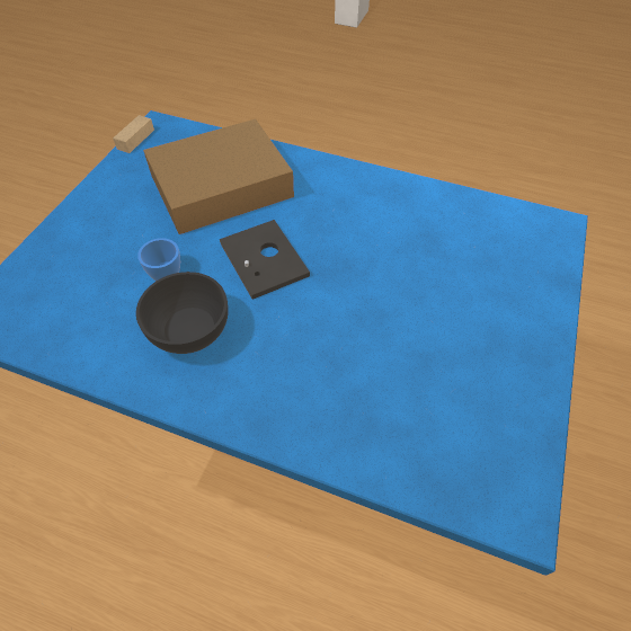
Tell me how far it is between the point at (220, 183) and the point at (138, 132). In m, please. About 0.245 m.
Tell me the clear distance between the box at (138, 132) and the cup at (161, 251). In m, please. About 0.267 m.
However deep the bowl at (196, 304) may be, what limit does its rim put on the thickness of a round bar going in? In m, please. About 0.107 m.
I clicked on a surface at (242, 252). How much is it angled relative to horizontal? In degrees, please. About 0°.
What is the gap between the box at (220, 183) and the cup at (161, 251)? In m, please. About 0.047 m.
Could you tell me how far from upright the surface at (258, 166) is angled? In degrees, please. About 90°.
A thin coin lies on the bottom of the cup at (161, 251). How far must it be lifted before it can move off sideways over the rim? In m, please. About 0.039 m.
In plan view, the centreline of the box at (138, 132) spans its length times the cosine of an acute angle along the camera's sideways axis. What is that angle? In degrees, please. About 66°.
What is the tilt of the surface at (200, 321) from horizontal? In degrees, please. About 0°.
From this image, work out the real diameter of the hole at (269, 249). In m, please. About 0.028 m.
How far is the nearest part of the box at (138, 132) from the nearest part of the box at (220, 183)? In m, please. About 0.079 m.
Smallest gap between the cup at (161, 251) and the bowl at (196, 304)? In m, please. About 0.026 m.
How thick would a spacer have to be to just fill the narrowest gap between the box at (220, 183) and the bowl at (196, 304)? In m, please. About 0.122 m.
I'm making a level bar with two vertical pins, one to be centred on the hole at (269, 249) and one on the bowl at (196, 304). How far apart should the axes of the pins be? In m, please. About 0.169 m.
